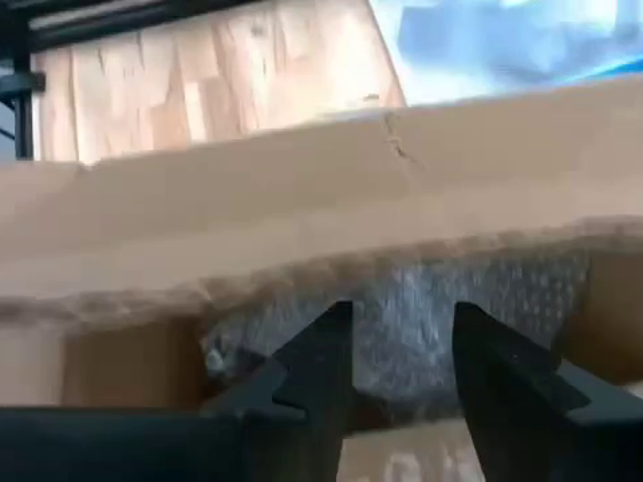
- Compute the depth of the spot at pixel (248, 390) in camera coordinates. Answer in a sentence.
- The spot at pixel (248, 390) is at a depth of 0.063 m.
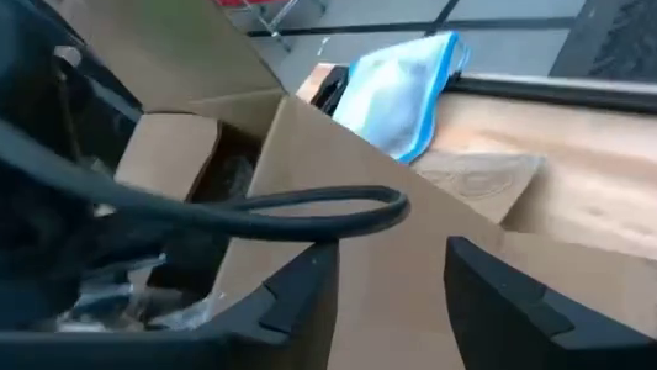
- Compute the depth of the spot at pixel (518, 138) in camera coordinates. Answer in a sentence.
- The spot at pixel (518, 138) is at a depth of 0.492 m.
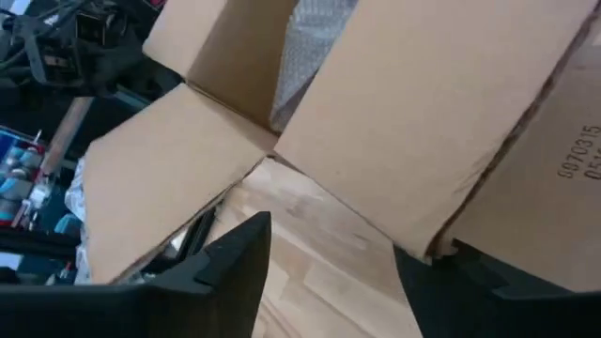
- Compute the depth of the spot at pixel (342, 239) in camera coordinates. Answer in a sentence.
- The spot at pixel (342, 239) is at a depth of 0.458 m.
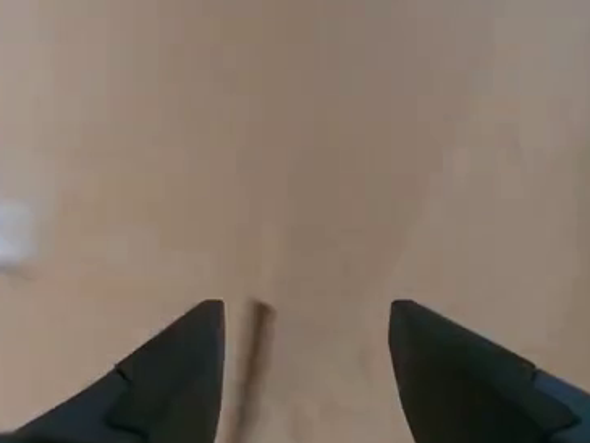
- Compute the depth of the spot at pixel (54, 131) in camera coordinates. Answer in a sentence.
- The spot at pixel (54, 131) is at a depth of 0.216 m.
